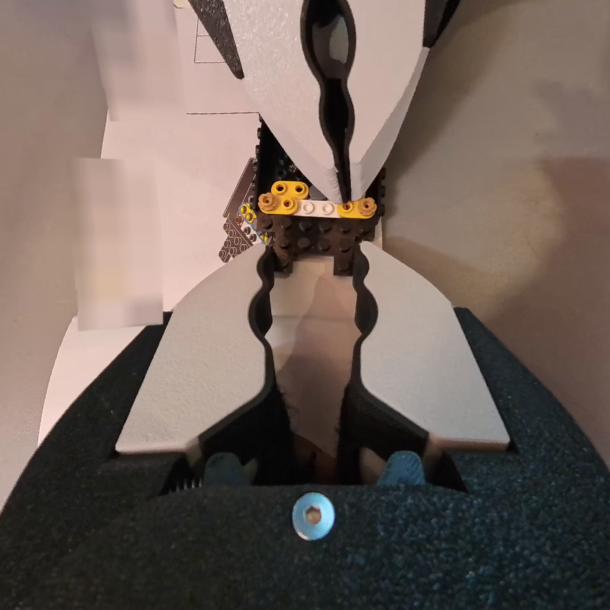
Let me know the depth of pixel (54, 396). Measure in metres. 0.15 metres
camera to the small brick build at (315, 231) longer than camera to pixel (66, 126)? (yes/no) no
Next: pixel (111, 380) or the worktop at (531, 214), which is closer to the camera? pixel (111, 380)
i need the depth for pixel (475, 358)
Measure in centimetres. 8 centimetres
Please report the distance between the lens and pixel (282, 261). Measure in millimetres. 143 millimetres
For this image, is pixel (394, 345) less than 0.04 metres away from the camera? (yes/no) no
